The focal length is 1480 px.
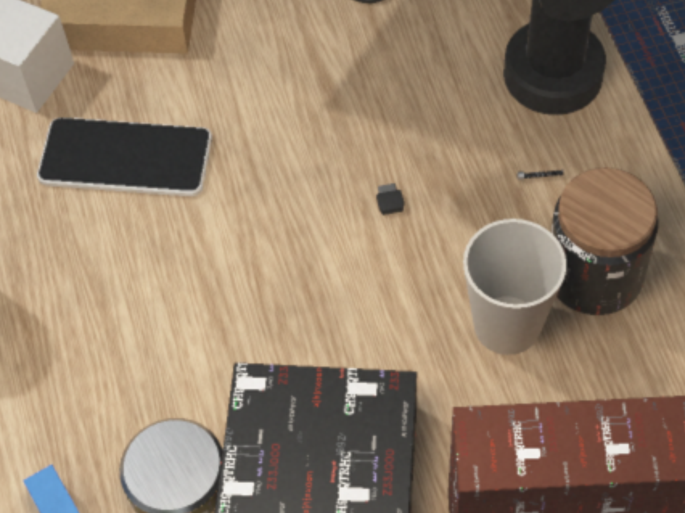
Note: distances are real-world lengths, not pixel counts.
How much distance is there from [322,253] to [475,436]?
0.33 meters

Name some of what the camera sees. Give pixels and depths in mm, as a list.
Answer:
- box [592, 480]: 1030 mm
- can [172, 471]: 1194 mm

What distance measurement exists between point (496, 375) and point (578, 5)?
12.86 inches

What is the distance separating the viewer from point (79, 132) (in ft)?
4.59

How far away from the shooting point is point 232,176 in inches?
54.24

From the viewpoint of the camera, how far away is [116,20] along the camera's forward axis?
142.2 cm

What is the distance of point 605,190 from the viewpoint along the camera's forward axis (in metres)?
1.22

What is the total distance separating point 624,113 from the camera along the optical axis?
4.582 ft

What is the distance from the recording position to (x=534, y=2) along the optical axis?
4.311ft

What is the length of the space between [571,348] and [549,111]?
245mm

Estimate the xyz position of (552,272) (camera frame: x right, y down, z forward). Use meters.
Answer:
(0.174, 0.013, 1.224)

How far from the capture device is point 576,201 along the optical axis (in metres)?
1.22

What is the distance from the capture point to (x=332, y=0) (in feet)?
4.85

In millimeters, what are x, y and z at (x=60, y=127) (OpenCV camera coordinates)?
(-265, -121, 1403)
